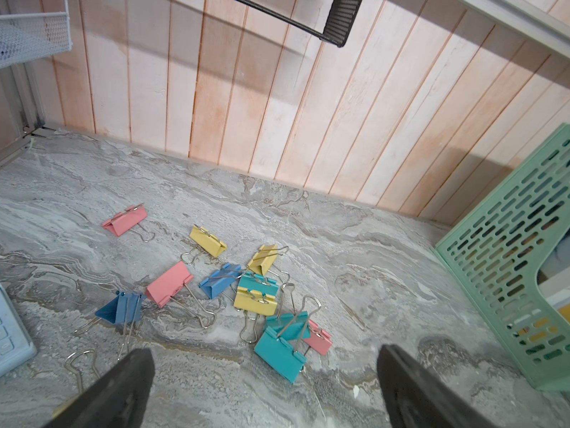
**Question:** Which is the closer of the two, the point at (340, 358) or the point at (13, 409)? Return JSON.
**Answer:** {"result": "point at (13, 409)"}

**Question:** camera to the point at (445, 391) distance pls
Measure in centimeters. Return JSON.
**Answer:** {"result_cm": 7.0}

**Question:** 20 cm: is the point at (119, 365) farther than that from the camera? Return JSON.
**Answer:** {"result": false}

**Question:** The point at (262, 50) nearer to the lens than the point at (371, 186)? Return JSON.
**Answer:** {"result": true}

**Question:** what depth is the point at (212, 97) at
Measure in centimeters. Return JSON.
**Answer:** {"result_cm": 45.5}

